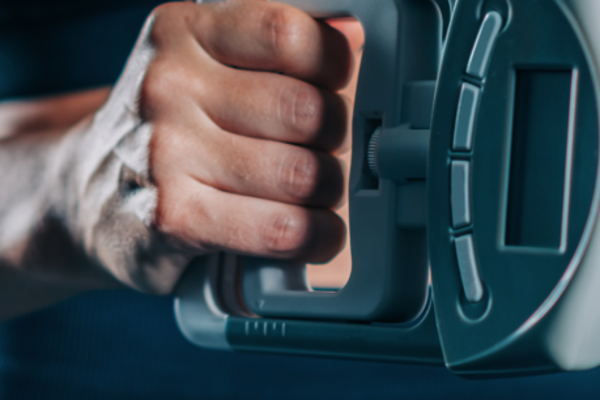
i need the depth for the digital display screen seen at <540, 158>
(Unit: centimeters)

Roughly 48.1 cm from the viewpoint.

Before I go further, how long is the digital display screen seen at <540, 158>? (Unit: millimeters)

It's 49 mm long.

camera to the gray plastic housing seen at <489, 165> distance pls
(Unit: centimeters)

Roughly 49.2 cm from the viewpoint.

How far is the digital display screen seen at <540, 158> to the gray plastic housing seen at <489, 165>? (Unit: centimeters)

Straight line: 1.6 cm.

